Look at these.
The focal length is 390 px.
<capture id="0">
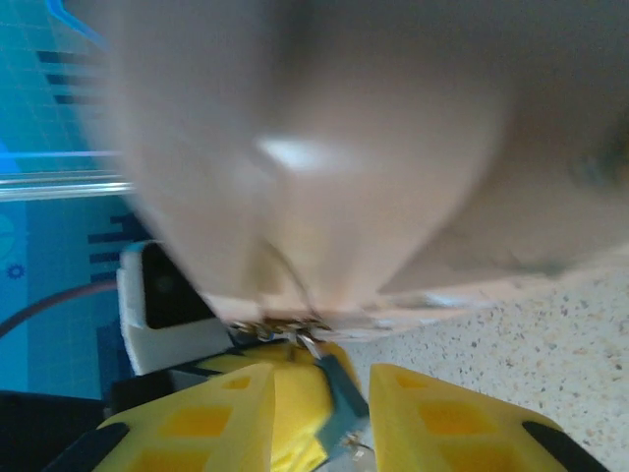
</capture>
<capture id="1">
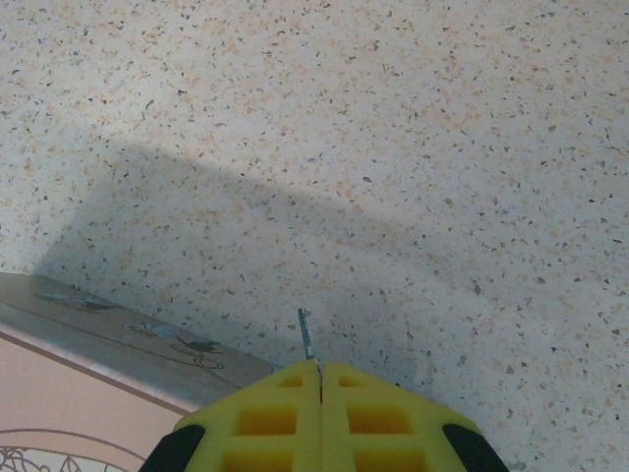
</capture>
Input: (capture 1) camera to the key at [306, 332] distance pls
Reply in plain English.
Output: The key at [306, 332] sits 0.175 m from the camera.
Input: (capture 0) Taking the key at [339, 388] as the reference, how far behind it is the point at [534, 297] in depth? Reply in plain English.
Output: Seen from the camera, the point at [534, 297] lies further off than the key at [339, 388] by about 0.059 m.
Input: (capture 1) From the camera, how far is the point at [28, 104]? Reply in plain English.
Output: From the lens, the point at [28, 104] is about 0.214 m away.
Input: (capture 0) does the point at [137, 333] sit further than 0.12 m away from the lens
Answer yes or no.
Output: Yes
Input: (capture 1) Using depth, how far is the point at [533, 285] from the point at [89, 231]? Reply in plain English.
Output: Straight-line distance, the point at [533, 285] to the point at [89, 231]: 0.217 m.
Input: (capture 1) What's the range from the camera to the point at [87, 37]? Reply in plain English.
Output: Judging by eye, the point at [87, 37] is 0.218 m from the camera.
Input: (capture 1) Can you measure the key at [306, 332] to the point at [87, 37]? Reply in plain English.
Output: The 3D distance between the key at [306, 332] and the point at [87, 37] comes to 0.207 m.
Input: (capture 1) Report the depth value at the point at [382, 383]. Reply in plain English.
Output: The depth at the point at [382, 383] is 0.079 m.
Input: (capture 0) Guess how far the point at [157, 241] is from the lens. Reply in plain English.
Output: The depth of the point at [157, 241] is 0.179 m.
